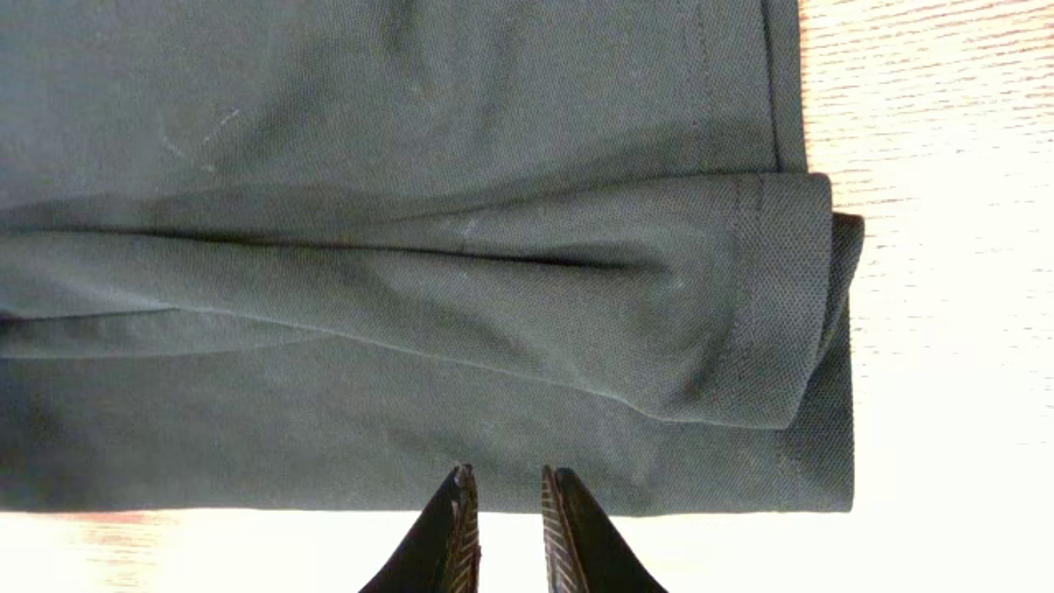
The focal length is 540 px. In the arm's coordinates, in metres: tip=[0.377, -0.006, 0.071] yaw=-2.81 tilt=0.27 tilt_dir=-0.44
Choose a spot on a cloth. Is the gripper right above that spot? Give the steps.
Cloth: at (422, 236)
Going straight down, the gripper lands at: (572, 347)
Error right in the image ≈ -0.050 m
Error up in the image ≈ 0.033 m
Image right, in the arm's axes = (cos(yaw), sin(yaw)) = (cos(-2.81), sin(-2.81)) = (-0.946, -0.326)
Image up, in the arm's axes = (-sin(yaw), cos(yaw)) = (0.326, -0.946)
Move = error right × image right + error up × image up = -0.050 × (-0.946, -0.326) + 0.033 × (0.326, -0.946) = (0.058, -0.015) m
Target = tip + move = (0.377, -0.006) + (0.058, -0.015) = (0.435, -0.021) m
Length of the move = √(0.058² + (-0.015)²) = 0.060 m
Lined up (within 0.02 m)? 0.060 ≥ 0.02, so no
